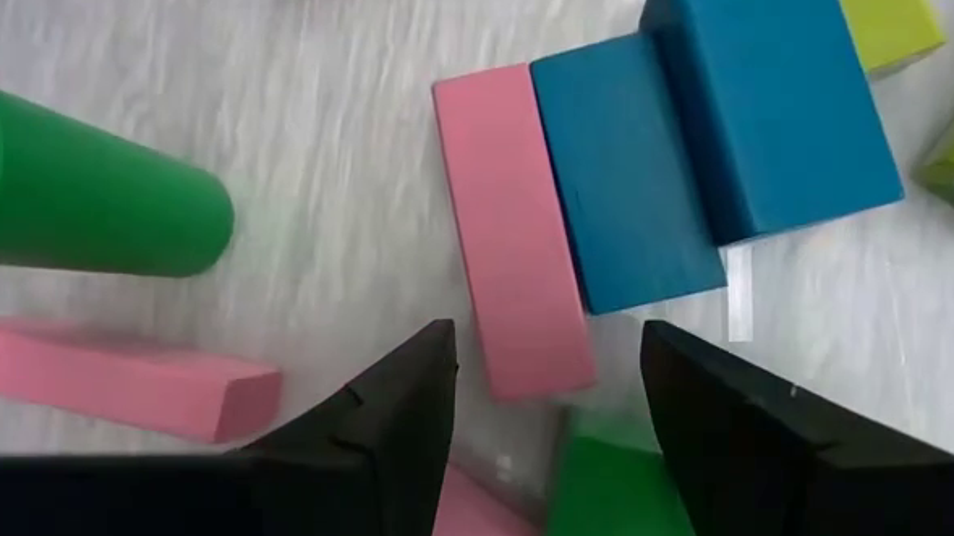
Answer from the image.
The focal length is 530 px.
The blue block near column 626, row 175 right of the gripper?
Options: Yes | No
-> Yes
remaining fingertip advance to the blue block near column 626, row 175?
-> 1.8 cm
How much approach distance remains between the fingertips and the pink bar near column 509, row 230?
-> 1.6 cm
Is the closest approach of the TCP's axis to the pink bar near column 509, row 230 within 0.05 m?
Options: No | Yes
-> Yes
